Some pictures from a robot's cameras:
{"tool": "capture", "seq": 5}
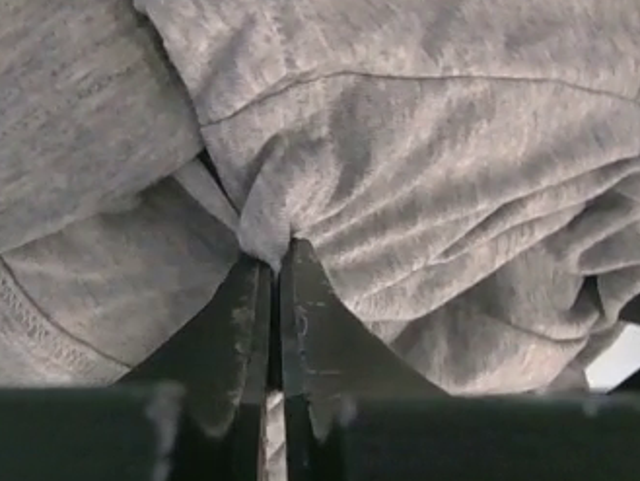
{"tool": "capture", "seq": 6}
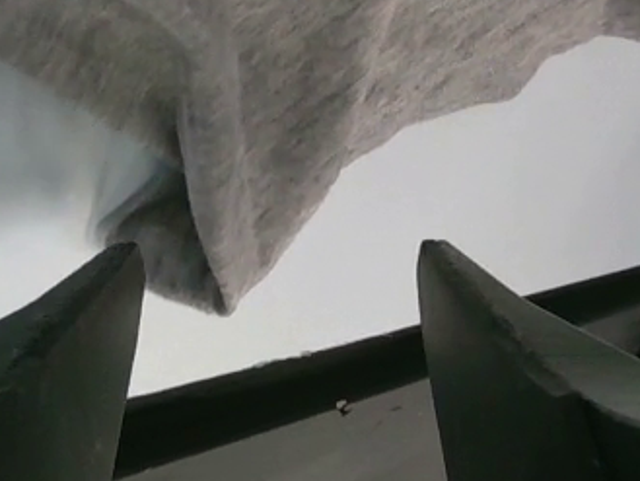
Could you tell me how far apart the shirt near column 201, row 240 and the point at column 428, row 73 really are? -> 70 millimeters
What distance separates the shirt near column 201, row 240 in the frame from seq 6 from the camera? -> 168 millimeters
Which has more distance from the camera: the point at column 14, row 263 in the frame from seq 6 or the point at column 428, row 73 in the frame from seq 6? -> The point at column 428, row 73 in the frame from seq 6
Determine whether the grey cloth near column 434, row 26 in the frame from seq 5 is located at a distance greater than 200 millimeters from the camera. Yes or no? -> No
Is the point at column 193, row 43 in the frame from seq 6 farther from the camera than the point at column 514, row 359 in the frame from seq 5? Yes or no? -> No
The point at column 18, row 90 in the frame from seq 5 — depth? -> 132 millimeters
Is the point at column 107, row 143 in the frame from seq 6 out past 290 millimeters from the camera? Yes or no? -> No
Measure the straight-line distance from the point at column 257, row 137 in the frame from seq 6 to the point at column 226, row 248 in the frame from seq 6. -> 26 millimeters
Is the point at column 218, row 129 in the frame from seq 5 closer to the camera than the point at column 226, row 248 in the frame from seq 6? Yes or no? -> Yes
